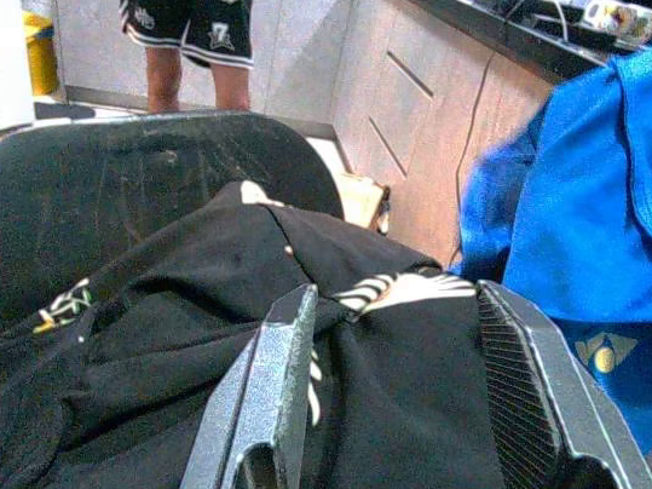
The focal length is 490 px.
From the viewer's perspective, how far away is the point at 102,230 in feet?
1.20

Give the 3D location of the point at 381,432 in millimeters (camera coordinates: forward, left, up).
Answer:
(190, -21, -73)

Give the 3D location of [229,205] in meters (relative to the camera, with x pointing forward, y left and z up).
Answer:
(0.333, 0.065, 0.027)

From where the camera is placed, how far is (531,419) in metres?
0.08

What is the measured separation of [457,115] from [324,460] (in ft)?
3.02

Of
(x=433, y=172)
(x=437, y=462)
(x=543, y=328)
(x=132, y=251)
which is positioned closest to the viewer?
(x=543, y=328)

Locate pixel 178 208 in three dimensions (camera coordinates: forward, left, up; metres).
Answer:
(0.404, 0.121, 0.029)

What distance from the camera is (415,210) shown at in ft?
3.69

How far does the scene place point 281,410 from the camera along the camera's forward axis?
0.07 meters

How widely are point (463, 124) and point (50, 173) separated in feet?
2.67

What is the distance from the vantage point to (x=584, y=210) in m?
0.22

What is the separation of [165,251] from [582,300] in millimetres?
214

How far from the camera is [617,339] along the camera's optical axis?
0.23m

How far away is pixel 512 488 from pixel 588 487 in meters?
0.02

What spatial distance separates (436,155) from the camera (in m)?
1.06

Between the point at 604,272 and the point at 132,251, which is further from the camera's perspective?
the point at 132,251

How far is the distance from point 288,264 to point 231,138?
213 mm

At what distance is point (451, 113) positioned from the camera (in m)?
1.02

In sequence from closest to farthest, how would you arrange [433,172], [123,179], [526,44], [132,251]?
1. [132,251]
2. [123,179]
3. [526,44]
4. [433,172]

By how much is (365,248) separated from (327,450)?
0.406 ft

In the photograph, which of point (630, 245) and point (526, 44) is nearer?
point (630, 245)

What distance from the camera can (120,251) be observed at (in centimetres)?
37.6
